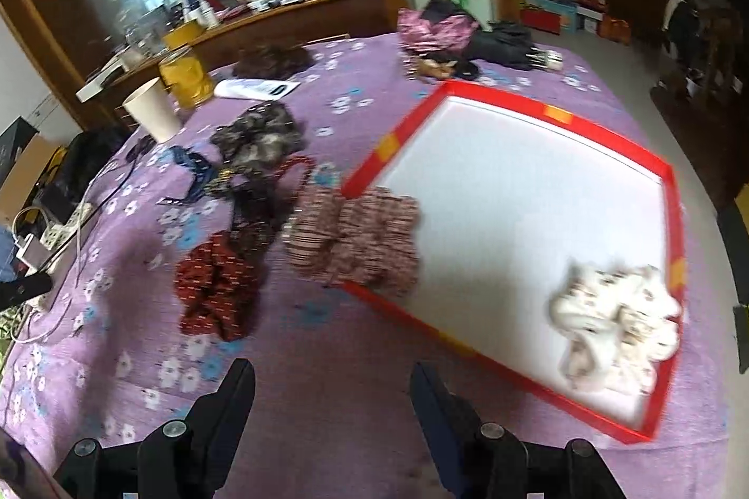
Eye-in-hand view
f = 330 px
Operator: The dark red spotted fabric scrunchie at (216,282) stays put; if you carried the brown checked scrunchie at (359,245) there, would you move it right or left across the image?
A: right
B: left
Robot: B: left
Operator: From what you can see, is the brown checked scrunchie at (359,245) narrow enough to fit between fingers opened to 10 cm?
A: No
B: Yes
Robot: B: Yes
